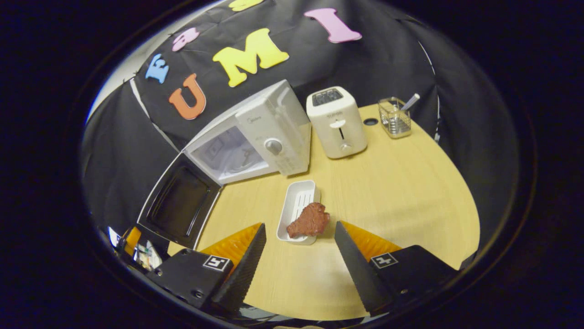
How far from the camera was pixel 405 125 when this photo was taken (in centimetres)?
32.8

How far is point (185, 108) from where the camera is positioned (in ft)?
2.350

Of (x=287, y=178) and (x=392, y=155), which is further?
(x=287, y=178)

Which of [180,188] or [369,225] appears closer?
[369,225]

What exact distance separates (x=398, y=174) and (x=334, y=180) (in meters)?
0.167

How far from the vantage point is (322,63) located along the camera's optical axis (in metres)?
0.506

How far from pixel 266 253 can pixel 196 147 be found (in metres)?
0.427

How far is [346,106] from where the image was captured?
0.969 feet

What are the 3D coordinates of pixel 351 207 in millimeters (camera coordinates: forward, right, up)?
(291, 125, -93)

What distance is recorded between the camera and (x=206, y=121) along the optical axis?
0.795m

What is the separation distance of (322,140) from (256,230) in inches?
12.52

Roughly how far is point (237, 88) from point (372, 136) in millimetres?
710

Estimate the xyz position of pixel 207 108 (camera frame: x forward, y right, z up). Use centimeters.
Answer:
(72.5, -53.8, 42.9)

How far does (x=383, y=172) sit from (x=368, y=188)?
0.211ft

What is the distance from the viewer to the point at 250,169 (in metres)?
0.493

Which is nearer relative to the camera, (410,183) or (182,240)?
(410,183)

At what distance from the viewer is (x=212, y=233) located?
391 millimetres

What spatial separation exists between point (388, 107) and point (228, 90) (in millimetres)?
774

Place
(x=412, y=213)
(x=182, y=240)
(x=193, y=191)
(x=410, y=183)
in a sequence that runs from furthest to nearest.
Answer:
(x=193, y=191) → (x=182, y=240) → (x=410, y=183) → (x=412, y=213)

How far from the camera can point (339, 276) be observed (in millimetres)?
184

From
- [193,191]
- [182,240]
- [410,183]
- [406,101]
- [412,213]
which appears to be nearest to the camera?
[412,213]

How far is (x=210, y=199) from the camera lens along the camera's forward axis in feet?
1.608

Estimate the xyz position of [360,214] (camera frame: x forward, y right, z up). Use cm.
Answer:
(26.9, 13.8, -10.7)
